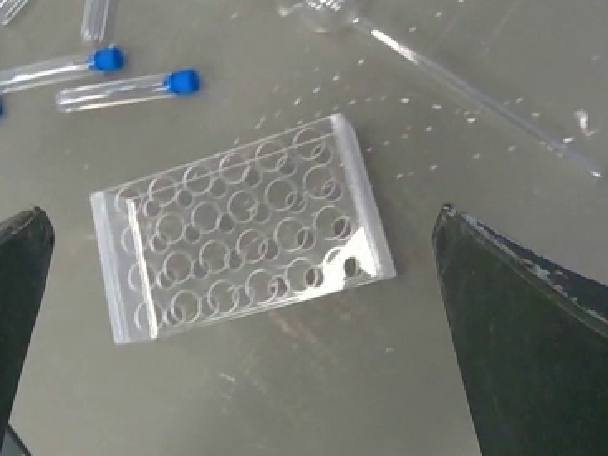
[request] On which side, left or right, of the fingers is the blue cap at (183, 83)?
[reply] left
[request] How far must the jaws travel forward to reach the level of the blue cap at (183, 83) in inches?
[reply] 6.6in
